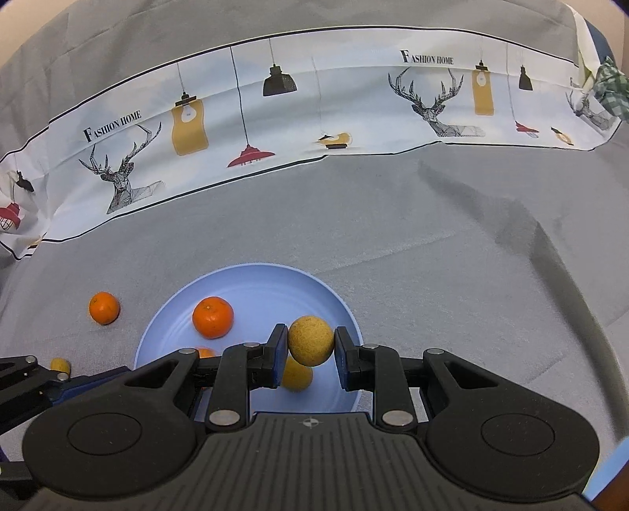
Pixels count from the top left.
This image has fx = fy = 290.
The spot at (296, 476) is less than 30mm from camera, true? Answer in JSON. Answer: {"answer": false}
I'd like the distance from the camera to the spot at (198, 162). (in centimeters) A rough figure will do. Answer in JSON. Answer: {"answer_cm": 47}
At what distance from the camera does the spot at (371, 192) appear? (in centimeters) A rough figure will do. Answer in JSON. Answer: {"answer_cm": 37}
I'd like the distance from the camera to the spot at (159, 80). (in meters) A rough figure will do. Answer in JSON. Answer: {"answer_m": 0.40}
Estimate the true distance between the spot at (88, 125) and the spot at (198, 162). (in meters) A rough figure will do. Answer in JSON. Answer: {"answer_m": 0.26}
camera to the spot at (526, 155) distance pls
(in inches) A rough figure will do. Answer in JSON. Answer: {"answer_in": 17}
